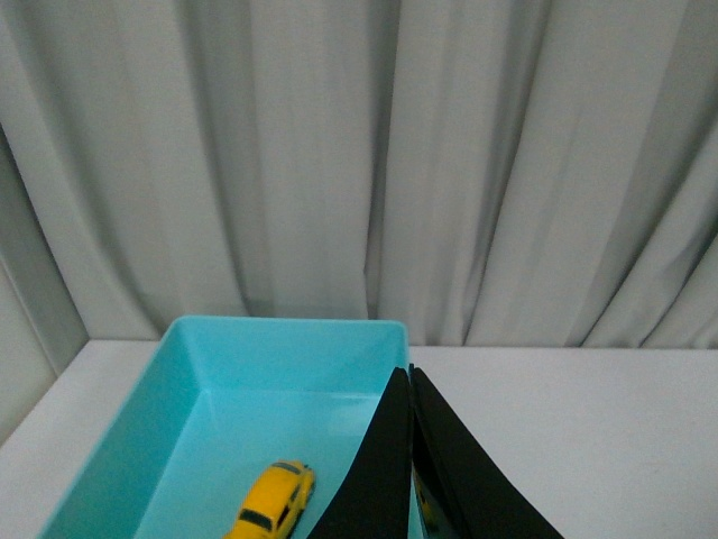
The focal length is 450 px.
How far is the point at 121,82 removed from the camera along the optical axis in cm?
40.0

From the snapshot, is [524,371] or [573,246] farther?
[524,371]

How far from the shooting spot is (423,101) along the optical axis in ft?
1.26

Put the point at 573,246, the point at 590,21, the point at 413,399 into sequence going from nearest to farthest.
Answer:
the point at 413,399
the point at 590,21
the point at 573,246

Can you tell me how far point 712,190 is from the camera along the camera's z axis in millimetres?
432

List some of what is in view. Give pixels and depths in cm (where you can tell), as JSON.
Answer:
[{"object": "glossy yellow beetle toy", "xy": [274, 502], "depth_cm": 35.5}, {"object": "rectangular turquoise plastic bin", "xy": [285, 325]}]

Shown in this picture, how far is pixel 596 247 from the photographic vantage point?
1.543ft

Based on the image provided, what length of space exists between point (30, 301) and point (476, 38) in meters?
0.52

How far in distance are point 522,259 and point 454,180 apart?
12.2 cm

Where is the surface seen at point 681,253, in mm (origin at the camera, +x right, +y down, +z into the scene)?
(351, -25, 482)

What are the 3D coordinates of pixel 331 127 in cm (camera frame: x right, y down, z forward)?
(-2.4, -13.2, 39.9)

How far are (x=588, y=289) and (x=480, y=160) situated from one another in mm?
212

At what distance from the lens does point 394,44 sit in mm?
380

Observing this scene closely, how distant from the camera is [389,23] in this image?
14.42 inches

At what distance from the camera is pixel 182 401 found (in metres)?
0.46

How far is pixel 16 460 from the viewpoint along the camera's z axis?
1.452 feet

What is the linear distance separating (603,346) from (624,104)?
1.052ft

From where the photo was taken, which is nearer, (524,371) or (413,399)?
(413,399)
